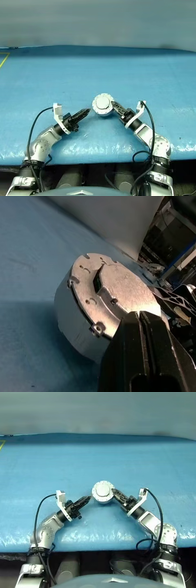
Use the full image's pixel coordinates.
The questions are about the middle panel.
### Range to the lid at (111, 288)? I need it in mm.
Around 130 millimetres.

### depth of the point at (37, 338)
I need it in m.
Roughly 0.137 metres.

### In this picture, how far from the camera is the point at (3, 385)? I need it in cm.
9.9 centimetres or so.

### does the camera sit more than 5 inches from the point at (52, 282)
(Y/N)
Y

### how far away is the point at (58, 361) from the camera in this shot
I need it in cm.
The depth is 13.3 centimetres.

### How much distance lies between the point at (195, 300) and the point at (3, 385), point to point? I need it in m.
About 0.206 metres apart.

